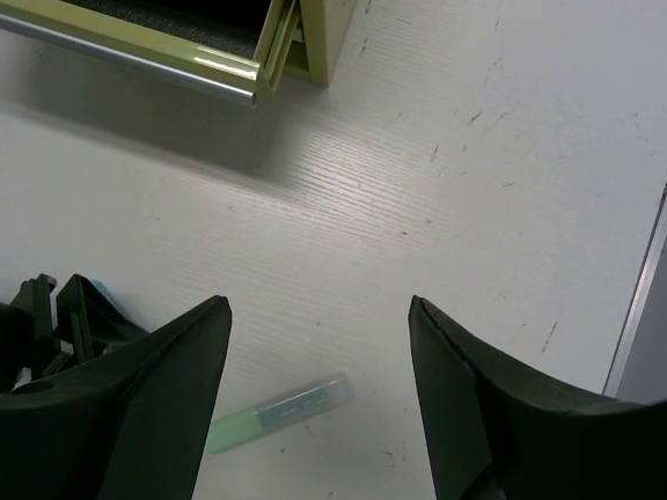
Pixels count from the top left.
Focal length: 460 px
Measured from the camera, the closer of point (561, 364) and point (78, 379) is point (78, 379).
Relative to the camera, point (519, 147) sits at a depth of 0.364 m.
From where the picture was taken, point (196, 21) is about 0.280 m away.
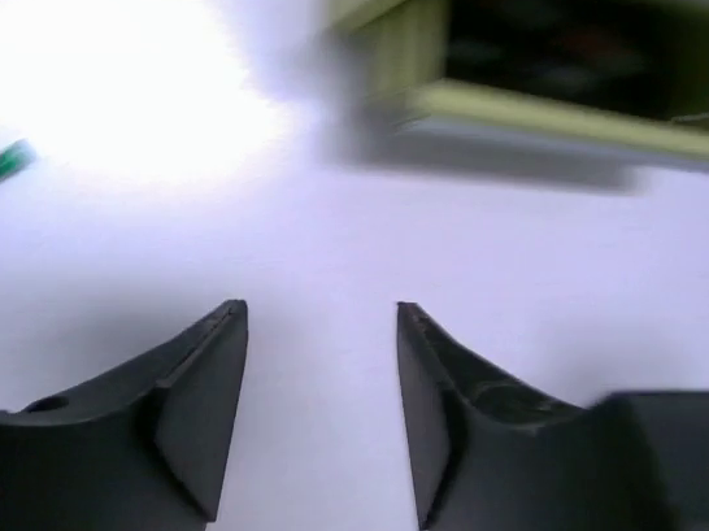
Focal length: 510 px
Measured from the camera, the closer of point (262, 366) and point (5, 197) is point (5, 197).
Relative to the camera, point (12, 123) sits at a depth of 0.216 m.
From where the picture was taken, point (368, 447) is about 0.320 m away.
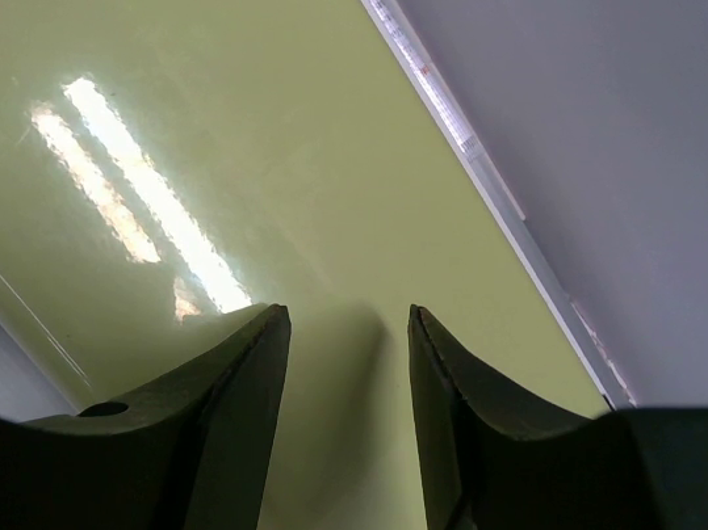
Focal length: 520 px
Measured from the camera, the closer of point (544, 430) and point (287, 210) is point (544, 430).
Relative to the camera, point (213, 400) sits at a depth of 0.082 m.
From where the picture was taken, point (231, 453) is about 0.091 m away.
